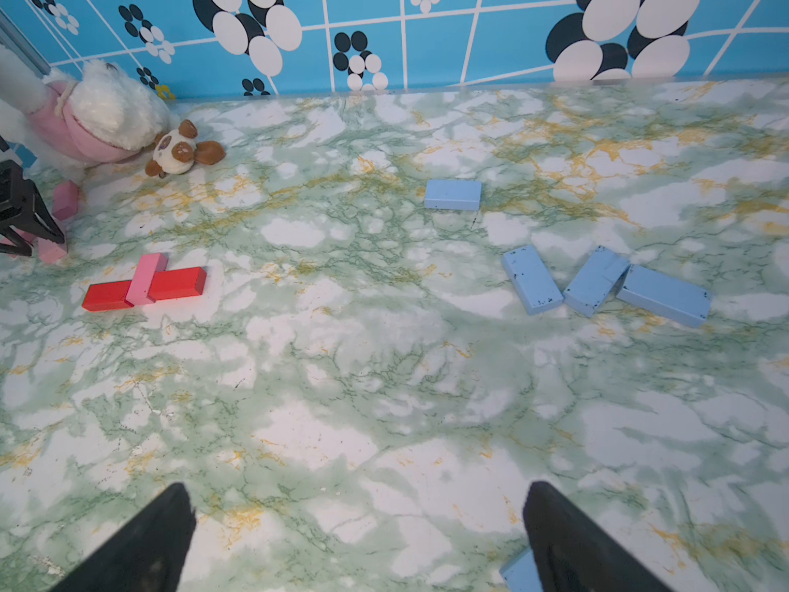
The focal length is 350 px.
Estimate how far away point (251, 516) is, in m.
0.286
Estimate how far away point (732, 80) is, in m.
0.414
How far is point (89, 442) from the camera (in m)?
0.343
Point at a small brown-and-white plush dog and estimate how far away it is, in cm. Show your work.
Pixel: (176, 152)
Edge pixels: (175, 129), (187, 170)
Size in pixels = √((187 − 175)² + (170 − 129)²) = 43 px
Actual size ≈ 5.8 cm
Distance from the camera = focal length × actual size / size in pixels = 350 × 5.8 / 43 = 47.2 cm
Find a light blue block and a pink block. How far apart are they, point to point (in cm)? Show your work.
Light blue block: pixel (673, 299), depth ≈ 29.1 cm
Pink block: pixel (152, 264), depth ≈ 42.3 cm
Difference across the image ≈ 51.4 cm
Depth difference = 42.3 − 29.1 = 13.2 cm
Straight-line distance = √(difference across the image² + depth difference²) = √(51.4² + 13.2²) = 53.1 cm
